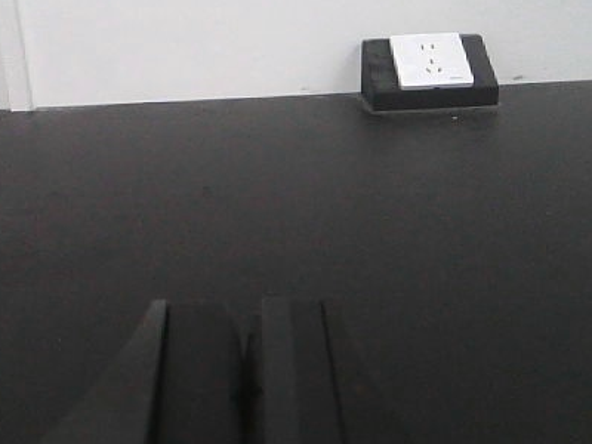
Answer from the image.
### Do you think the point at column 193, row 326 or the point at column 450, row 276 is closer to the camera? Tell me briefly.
Pretty sure it's the point at column 193, row 326.

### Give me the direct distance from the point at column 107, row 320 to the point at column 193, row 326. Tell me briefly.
About 35.7 centimetres.

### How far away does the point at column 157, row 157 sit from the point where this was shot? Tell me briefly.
That's 70.8 centimetres.

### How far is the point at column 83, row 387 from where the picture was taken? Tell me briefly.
It's roughly 39.1 centimetres from the lens.

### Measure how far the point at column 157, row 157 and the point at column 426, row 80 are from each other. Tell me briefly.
I'd say 32.6 centimetres.

